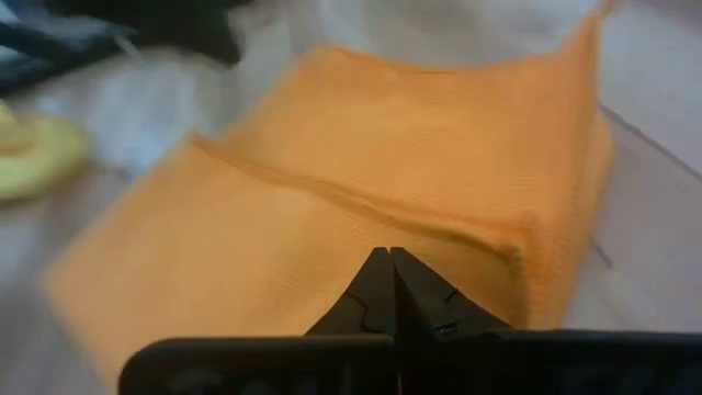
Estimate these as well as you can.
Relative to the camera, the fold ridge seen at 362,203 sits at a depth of 14 centimeters.
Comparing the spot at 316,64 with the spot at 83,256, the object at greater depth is the spot at 316,64.
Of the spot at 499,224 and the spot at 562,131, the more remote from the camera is the spot at 562,131.
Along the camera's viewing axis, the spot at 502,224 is 12 centimeters out.
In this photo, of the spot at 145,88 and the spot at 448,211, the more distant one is the spot at 145,88.
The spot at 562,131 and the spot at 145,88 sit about 34 centimeters from each other.
